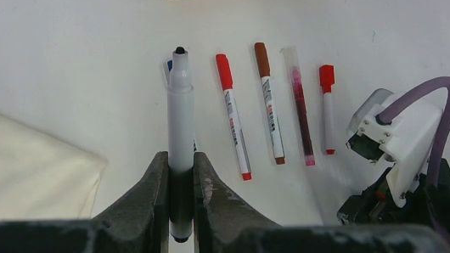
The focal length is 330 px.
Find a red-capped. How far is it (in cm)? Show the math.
Location: (222, 61)
Edges: (220, 53), (228, 89)
Size in the image = sqrt((228 - 220)^2 + (89 - 53)^2) = 37 px
Physical size ≈ 4.1 cm
Depth = focal length * physical size / size in the image = 330 * 4.1 / 37 = 36.6 cm
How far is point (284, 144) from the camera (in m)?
0.368
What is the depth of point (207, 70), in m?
0.371
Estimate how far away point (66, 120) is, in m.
0.329
